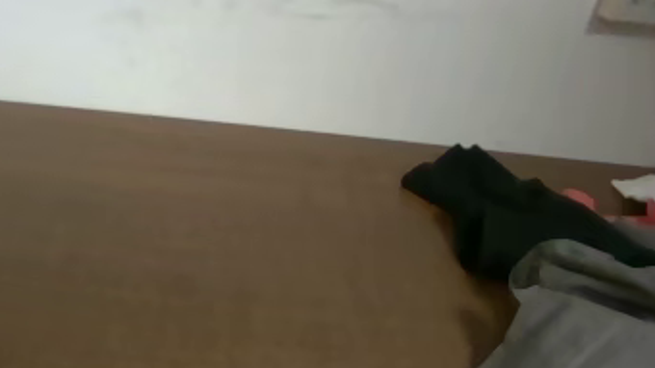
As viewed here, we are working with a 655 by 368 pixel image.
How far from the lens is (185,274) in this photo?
15.65 inches

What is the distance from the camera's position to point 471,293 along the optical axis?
0.44 meters

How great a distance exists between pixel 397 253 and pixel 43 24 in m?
0.38

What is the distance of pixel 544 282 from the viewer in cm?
39.2

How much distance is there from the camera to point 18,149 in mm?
501

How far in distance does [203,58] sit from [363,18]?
15.3cm

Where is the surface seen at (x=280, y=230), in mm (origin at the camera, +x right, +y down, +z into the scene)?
(-36, 35, 468)

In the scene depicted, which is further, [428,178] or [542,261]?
[428,178]

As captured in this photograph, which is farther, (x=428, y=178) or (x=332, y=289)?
(x=428, y=178)

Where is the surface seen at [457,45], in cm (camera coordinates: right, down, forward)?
(11.7, -12.9, 61.7)

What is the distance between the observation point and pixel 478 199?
0.52m

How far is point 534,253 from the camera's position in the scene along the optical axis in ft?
1.36

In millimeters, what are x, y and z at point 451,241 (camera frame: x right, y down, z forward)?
(91, 44, 497)

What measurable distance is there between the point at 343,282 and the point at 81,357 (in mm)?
179

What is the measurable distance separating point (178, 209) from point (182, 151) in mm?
101

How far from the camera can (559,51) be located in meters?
0.63

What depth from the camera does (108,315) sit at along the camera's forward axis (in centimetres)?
34.9

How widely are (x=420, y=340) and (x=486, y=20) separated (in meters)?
0.34

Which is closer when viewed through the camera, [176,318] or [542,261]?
[176,318]

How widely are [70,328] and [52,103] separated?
13.01 inches

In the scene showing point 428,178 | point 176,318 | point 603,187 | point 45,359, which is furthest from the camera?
point 603,187

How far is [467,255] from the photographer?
0.47m

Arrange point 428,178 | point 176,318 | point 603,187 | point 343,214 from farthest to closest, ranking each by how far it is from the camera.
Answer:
point 603,187, point 428,178, point 343,214, point 176,318
